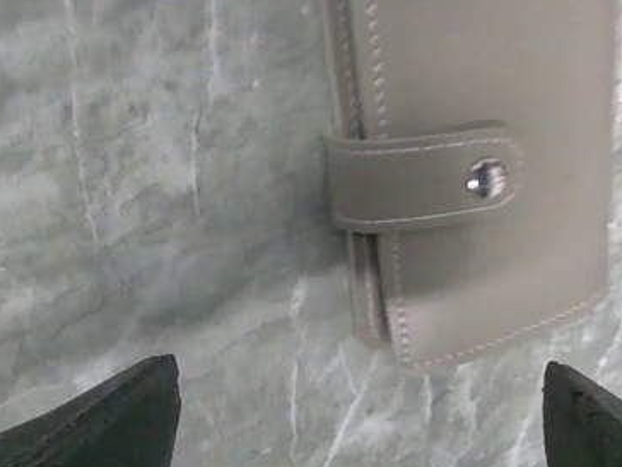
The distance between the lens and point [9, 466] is 9 cm.
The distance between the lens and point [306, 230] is 18 cm.
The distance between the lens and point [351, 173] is 16 cm.
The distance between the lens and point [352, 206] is 17 cm.
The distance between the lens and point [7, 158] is 16 cm.
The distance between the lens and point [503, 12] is 16 cm.
